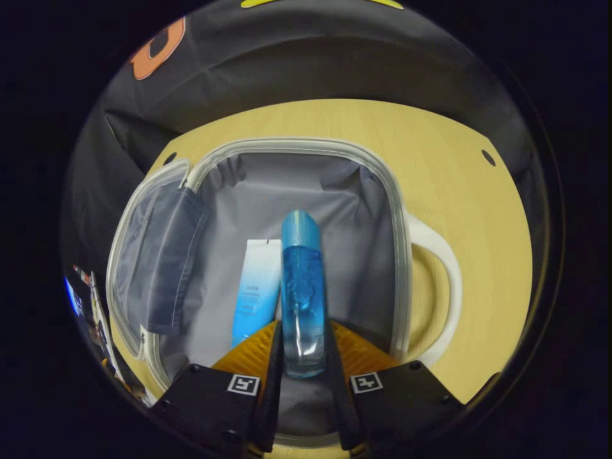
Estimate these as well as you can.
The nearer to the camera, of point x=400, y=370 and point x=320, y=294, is point x=400, y=370.
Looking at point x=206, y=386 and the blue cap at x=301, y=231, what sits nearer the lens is point x=206, y=386.
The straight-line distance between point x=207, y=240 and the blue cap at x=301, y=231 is 12.7 cm.
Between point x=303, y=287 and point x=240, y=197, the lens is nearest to point x=303, y=287.
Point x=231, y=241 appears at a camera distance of 23.8 cm.
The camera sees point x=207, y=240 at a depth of 23.4 cm.
